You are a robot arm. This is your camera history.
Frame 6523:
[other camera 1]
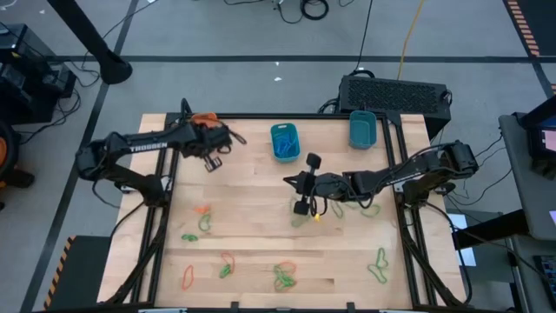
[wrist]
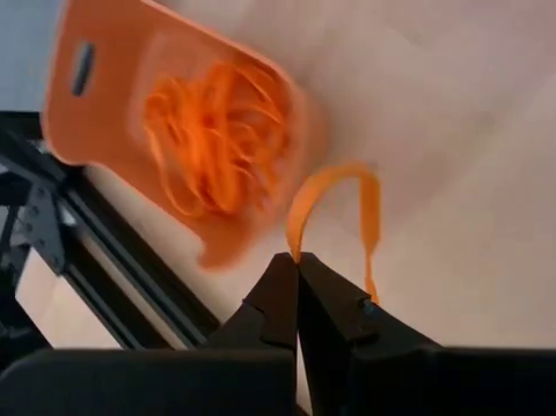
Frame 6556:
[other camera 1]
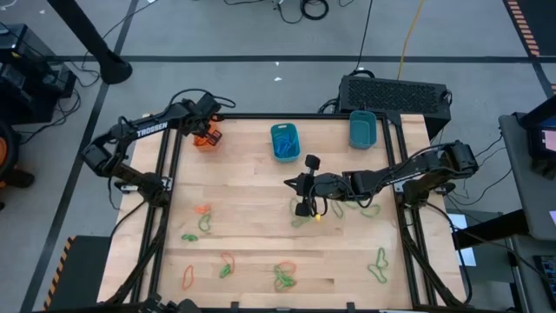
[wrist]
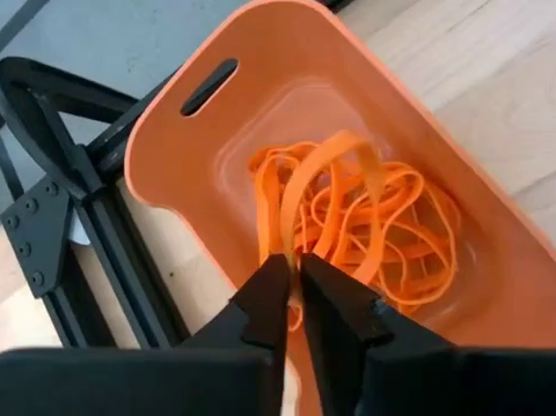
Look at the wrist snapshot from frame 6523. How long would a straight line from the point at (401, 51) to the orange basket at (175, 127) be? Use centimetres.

around 12.6 cm

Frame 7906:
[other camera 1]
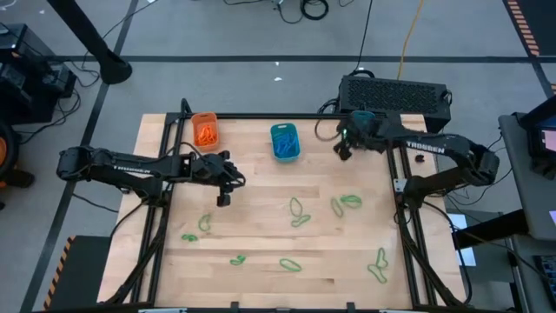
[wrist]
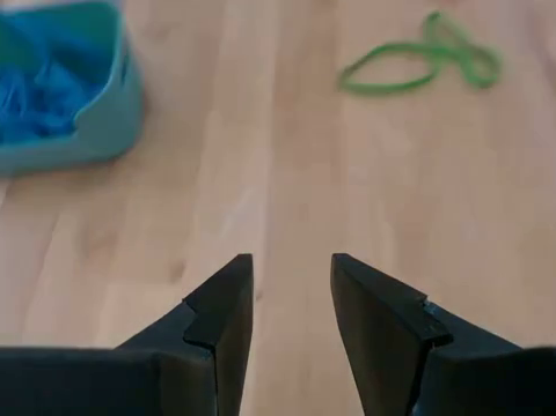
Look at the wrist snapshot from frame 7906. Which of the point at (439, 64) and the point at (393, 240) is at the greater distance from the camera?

the point at (439, 64)

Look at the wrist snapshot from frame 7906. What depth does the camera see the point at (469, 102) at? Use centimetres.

around 25.9 cm

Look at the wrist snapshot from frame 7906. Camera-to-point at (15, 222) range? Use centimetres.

around 24.5 cm

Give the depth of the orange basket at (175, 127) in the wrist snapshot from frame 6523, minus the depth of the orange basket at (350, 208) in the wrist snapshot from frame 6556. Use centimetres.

5.9 cm

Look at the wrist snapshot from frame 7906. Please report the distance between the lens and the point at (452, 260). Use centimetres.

around 21.2 cm

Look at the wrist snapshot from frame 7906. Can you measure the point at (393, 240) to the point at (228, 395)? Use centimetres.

around 16.9 cm

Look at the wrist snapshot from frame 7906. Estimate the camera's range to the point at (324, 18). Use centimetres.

around 30.7 cm

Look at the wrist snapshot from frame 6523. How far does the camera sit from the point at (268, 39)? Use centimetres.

around 20.7 cm

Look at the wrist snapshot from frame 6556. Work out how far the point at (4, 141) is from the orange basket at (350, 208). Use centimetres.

around 168.2 cm

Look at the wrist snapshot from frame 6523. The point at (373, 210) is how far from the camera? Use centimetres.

around 19.9 cm

